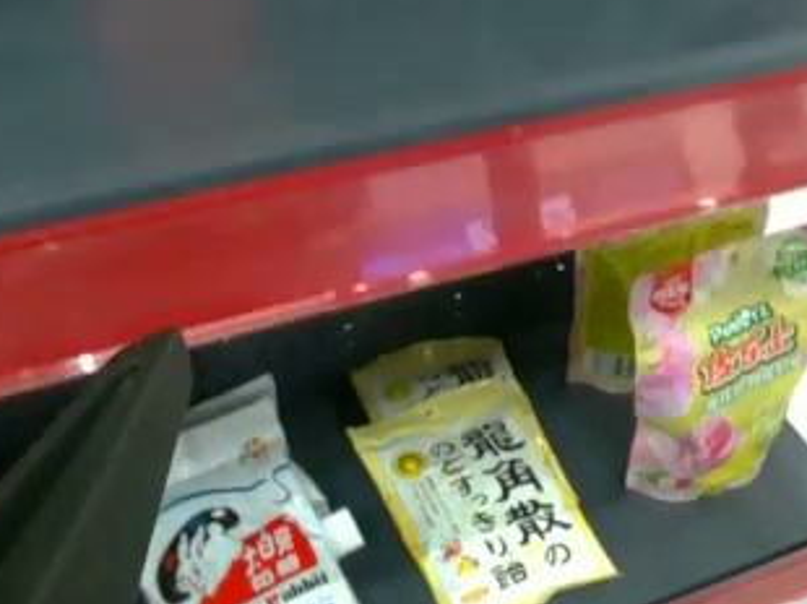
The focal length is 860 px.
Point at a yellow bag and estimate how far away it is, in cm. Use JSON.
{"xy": [456, 459], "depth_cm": 64.3}
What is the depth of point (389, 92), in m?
0.250
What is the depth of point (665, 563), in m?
0.623
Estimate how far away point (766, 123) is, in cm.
27.4
